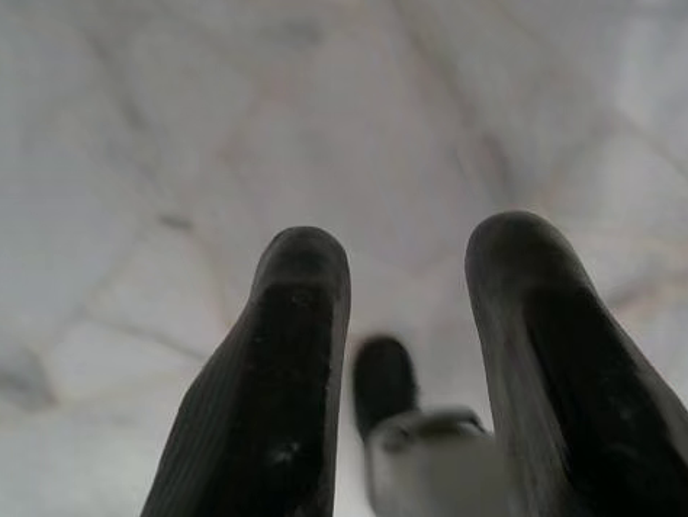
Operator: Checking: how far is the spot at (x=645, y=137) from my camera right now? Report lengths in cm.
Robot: 68.2
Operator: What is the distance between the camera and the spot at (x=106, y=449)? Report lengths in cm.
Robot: 65.3
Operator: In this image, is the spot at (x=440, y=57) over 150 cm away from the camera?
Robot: No.
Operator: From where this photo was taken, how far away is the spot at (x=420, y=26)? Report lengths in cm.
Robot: 66.9
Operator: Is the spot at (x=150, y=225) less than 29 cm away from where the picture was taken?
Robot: No.
